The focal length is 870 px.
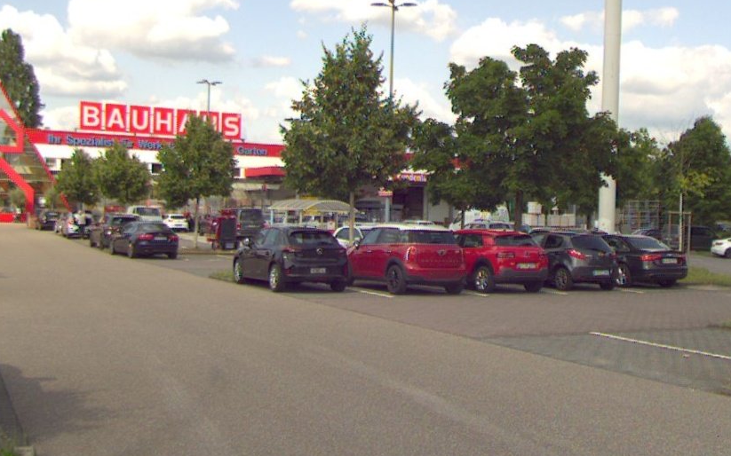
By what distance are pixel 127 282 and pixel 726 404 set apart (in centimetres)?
1376

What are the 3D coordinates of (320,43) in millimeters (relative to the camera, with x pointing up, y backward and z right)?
(4979, -24536, -1240)

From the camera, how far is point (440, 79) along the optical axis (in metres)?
29.0

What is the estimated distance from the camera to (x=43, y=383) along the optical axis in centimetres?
784

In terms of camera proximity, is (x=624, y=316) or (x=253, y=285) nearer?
(x=624, y=316)

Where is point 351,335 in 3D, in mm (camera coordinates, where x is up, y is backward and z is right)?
(-1307, -11062, -165)

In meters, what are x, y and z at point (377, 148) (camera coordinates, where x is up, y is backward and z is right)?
(2.09, -23.80, 0.36)

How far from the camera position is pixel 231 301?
15.1 m

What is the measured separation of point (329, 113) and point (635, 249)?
9.04 m

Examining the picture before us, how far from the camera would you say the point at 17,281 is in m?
18.6

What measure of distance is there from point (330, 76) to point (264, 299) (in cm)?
973

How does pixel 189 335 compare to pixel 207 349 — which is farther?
pixel 189 335

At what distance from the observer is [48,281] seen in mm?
18728

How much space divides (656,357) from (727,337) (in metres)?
2.63

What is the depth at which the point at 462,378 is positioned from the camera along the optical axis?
820 centimetres

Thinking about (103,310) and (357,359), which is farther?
(103,310)

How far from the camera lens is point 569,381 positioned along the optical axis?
8.19m

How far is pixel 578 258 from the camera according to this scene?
21.9 metres

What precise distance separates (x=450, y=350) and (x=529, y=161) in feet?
52.5

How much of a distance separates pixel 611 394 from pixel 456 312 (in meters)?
6.92

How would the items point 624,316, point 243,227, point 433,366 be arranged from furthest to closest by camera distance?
point 243,227 > point 624,316 > point 433,366

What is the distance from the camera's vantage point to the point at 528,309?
15.5 meters

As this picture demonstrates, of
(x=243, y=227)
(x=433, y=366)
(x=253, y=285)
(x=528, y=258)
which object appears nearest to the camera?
(x=433, y=366)
